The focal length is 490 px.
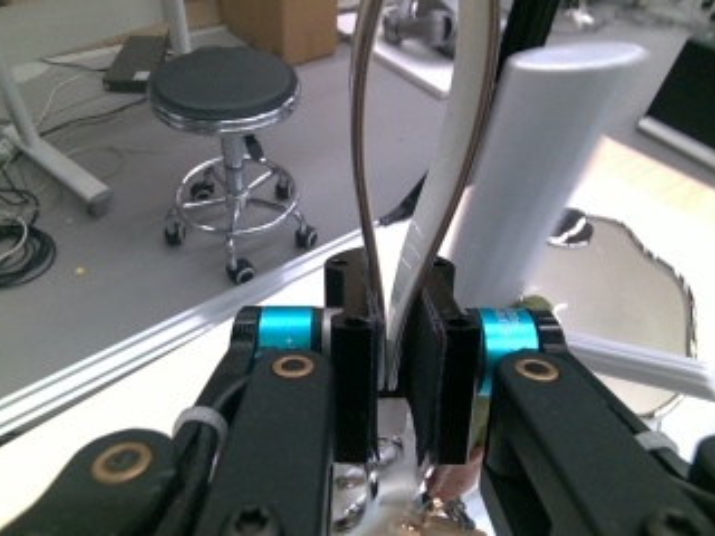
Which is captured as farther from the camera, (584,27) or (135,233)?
(584,27)

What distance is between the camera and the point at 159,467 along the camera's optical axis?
0.175 feet

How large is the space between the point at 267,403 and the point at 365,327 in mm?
25

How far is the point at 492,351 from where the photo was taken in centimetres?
8.1

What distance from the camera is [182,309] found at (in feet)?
3.707

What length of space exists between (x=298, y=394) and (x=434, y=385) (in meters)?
0.028

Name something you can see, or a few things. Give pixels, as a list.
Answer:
- thin curved metal utensil handle (360,164)

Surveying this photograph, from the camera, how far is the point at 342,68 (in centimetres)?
206.4

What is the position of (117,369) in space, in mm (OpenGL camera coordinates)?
(-511, -216, -1007)

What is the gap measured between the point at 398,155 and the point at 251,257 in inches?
25.80

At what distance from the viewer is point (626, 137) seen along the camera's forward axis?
1876 millimetres

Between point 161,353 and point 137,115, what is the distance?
1.047m

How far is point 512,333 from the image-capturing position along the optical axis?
0.082 m

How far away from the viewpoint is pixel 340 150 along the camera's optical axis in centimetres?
163.3

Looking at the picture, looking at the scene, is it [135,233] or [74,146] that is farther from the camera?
[74,146]

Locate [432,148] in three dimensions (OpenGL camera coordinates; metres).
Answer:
(0.253, 0.408, -1.665)

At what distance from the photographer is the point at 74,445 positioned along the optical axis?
300mm

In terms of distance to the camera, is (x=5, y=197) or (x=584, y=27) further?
(x=584, y=27)
